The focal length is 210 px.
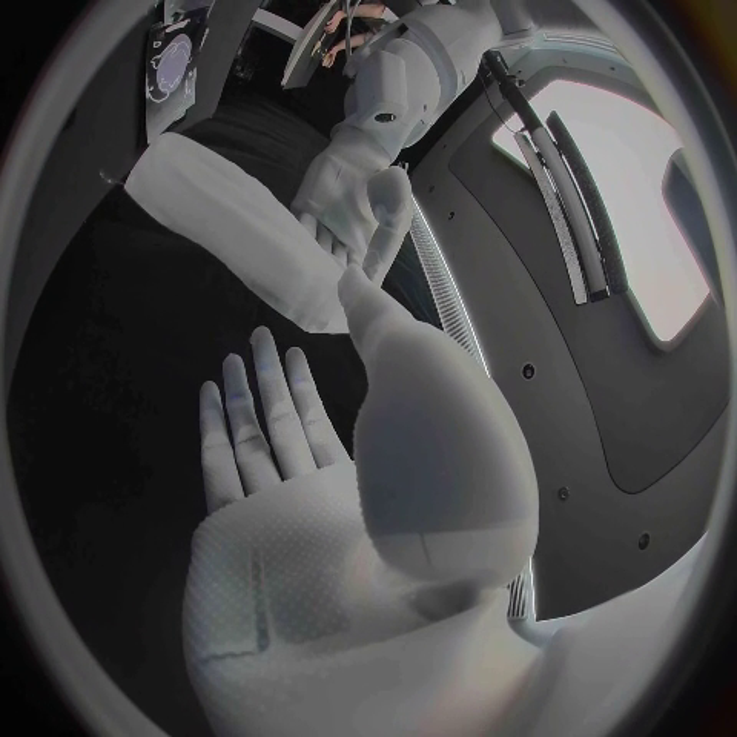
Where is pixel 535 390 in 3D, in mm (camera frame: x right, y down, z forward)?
(1146, 119, 1094)

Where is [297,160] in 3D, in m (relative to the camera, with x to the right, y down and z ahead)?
(-0.469, -1.185, 1.143)

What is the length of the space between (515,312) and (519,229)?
547mm

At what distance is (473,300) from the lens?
60.80 inches

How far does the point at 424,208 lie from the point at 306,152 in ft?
4.662

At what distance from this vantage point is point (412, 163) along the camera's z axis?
220.1cm

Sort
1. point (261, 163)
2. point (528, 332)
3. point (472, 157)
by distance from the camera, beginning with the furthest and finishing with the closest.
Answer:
1. point (472, 157)
2. point (528, 332)
3. point (261, 163)

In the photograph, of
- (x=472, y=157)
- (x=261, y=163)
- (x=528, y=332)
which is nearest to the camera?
(x=261, y=163)

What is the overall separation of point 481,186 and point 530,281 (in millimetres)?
917

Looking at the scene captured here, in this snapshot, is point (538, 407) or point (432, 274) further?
point (432, 274)

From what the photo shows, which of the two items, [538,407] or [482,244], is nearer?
[538,407]

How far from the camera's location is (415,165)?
2.214m

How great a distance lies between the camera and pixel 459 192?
1.662 m

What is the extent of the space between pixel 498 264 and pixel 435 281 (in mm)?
613

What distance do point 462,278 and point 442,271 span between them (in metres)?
0.220

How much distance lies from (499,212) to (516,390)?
1.180 m

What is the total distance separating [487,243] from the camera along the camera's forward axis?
143.6 centimetres

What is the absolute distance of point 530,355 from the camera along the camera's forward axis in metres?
1.138

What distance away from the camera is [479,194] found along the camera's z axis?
1474 mm

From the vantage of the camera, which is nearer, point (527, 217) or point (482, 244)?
point (527, 217)

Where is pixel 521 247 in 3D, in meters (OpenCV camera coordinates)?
(1.194, -0.730, 1.190)

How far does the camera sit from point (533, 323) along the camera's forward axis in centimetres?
112.8

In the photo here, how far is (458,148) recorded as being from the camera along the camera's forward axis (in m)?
1.638
